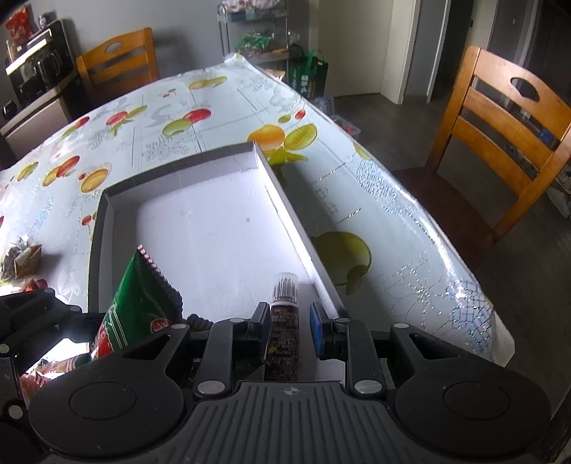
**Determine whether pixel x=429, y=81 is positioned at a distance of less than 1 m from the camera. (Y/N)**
N

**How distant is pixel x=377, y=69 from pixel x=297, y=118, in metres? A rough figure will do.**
2.16 m

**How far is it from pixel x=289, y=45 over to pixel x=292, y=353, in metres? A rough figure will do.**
1.53 m

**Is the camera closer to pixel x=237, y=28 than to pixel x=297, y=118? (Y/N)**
N

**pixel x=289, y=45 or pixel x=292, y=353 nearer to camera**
pixel x=292, y=353

